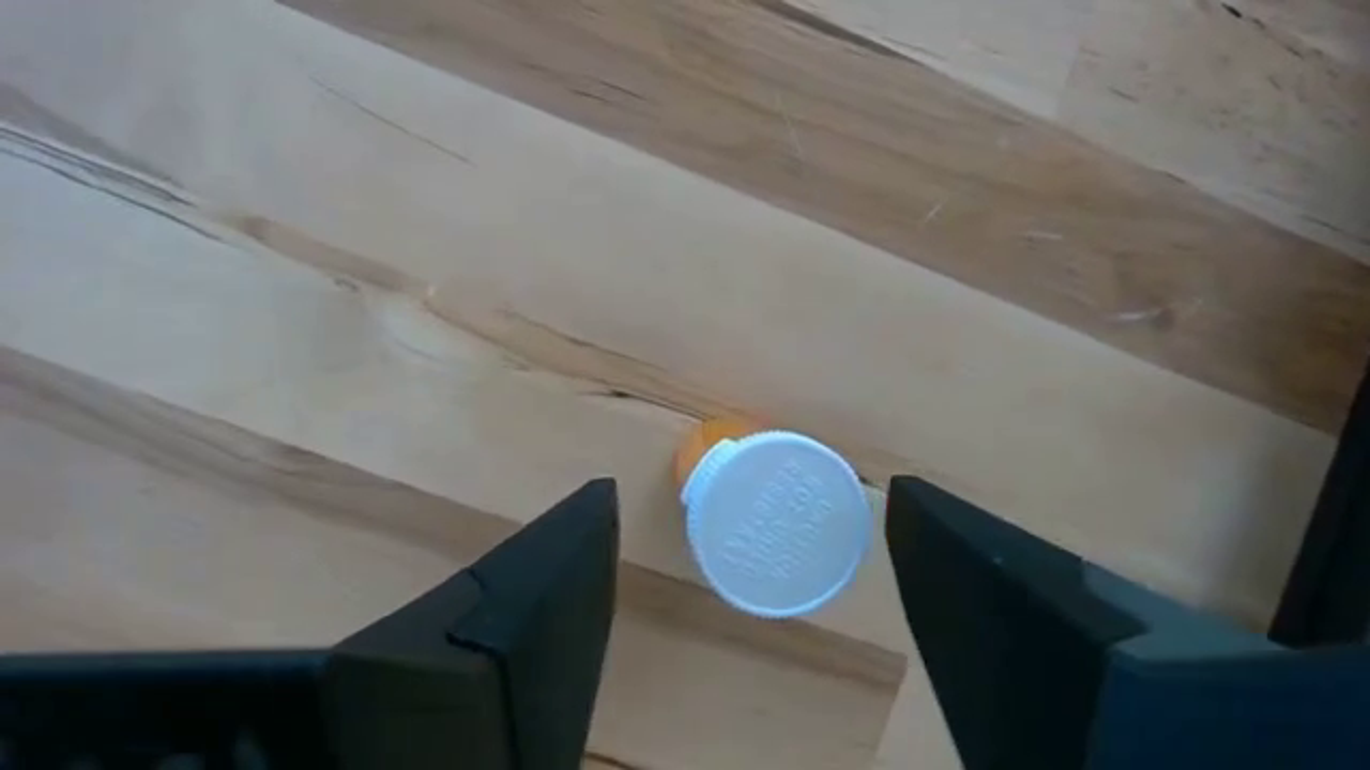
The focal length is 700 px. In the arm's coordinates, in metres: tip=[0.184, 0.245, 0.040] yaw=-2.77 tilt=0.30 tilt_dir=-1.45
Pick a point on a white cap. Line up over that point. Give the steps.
White cap: at (773, 495)
Going straight down, the gripper lands at: (766, 503)
Offset right in the image ≈ -0.001 m
Offset up in the image ≈ 0.004 m
Image right, in the arm's axes = (cos(yaw), sin(yaw)) = (cos(-2.77), sin(-2.77)) = (-0.932, -0.363)
Image up, in the arm's axes = (-sin(yaw), cos(yaw)) = (0.363, -0.932)
Move = offset right * image right + offset up * image up = -0.001 * (-0.932, -0.363) + 0.004 * (0.363, -0.932) = (0.002, -0.003) m
Target = tip + move = (0.184, 0.245) + (0.002, -0.003) = (0.186, 0.242) m
Distance to move = sqrt(0.002^2 + (-0.003)^2) = 0.004 m
Already lined up (within 0.02 m)? 0.004 < 0.02, so yes
